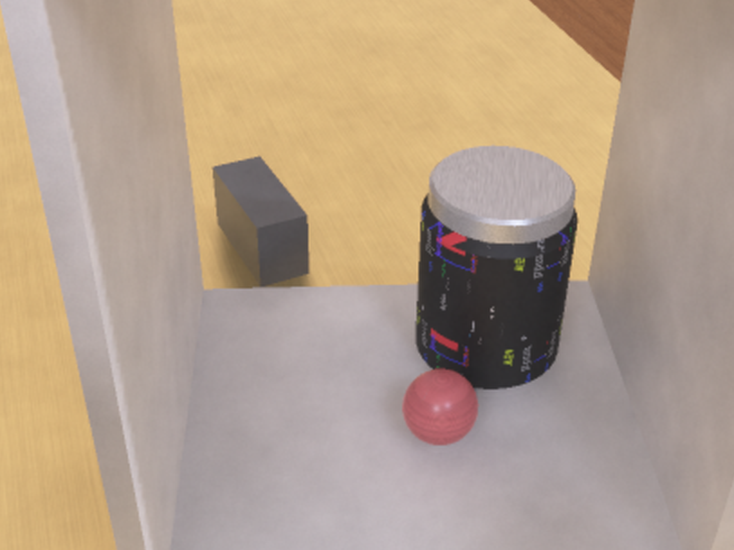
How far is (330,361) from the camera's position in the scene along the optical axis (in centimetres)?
60.4

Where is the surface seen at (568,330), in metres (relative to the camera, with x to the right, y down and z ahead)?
(0.123, 0.034, 0.626)

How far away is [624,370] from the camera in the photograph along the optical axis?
58.6 cm

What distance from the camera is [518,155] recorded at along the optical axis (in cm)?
56.4

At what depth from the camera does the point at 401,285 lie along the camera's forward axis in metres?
0.66

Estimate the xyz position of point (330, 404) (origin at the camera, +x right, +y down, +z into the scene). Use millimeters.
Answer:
(-19, 71, 575)

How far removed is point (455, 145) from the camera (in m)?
0.82

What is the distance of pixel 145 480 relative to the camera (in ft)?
1.43

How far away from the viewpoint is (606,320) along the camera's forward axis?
0.62 m

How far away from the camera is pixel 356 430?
56.0 centimetres

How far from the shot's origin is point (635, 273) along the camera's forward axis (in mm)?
561

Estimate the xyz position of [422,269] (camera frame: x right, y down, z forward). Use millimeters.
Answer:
(31, -3, 565)

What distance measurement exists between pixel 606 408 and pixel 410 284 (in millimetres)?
165
